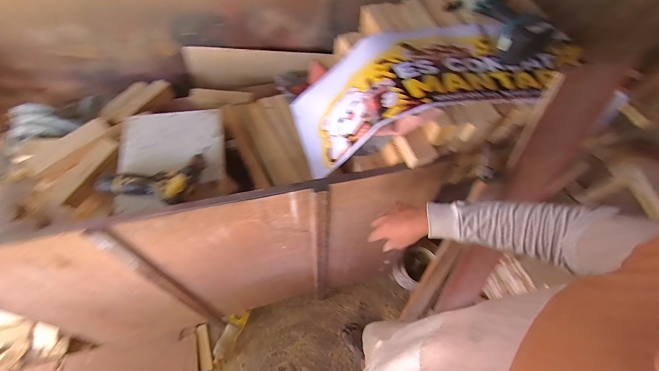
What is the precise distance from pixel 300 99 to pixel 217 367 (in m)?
1.253

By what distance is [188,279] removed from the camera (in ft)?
2.897

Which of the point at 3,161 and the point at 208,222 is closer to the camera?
the point at 208,222

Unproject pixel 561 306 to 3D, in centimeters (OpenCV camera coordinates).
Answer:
(19.4, 10.1, 24.6)

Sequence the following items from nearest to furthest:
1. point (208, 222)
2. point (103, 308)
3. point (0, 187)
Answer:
point (208, 222), point (0, 187), point (103, 308)

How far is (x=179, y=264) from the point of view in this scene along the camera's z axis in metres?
0.796

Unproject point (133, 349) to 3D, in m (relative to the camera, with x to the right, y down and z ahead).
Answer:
(-0.881, 0.734, 1.314)

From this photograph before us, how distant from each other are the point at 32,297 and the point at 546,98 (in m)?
1.345

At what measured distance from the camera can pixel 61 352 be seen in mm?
1270

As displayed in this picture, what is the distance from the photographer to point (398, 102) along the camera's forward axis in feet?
2.093

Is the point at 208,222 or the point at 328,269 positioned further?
the point at 328,269

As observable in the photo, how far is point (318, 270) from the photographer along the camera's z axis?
1118mm

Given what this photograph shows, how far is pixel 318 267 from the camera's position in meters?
1.090

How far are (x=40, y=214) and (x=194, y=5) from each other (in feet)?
2.435

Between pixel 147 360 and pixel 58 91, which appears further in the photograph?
pixel 147 360

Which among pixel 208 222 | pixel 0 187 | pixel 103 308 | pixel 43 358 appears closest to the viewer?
pixel 208 222

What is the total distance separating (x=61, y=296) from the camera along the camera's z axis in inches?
31.21

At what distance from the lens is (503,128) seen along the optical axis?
0.713m

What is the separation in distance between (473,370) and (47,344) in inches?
70.00

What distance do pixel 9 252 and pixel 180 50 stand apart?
0.753 m

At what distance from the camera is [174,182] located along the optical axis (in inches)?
26.64

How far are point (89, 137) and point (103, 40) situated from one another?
0.377 meters

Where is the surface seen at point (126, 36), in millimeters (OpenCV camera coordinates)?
(-657, -484, 947)
